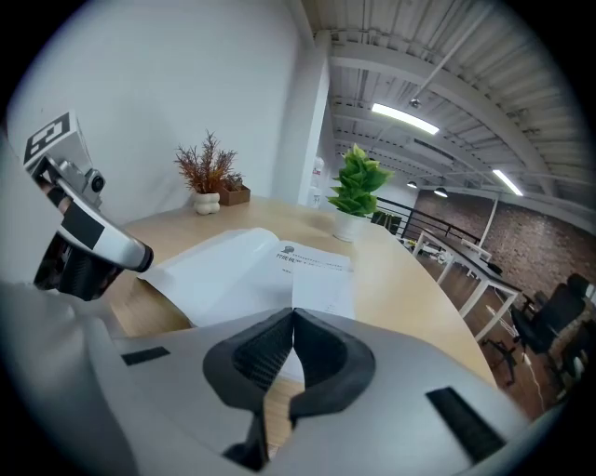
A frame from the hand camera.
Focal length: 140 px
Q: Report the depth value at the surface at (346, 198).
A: 16.3 inches.
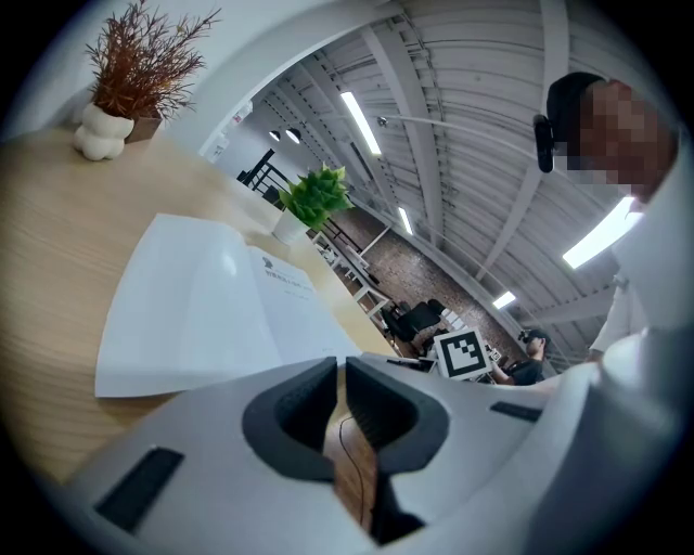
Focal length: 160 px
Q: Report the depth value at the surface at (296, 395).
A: 2.5 inches.
